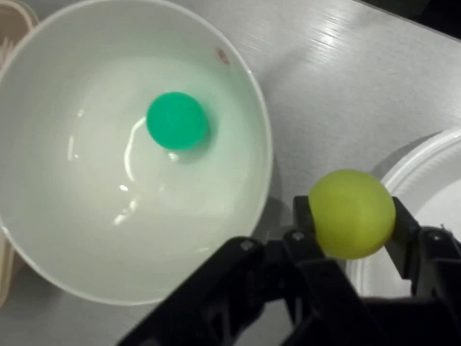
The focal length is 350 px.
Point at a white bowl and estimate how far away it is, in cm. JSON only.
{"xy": [80, 240], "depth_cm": 23.9}
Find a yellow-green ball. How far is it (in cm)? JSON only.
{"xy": [352, 212], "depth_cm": 14.8}
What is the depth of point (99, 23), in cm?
22.0
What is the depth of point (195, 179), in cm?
26.7
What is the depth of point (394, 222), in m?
0.148
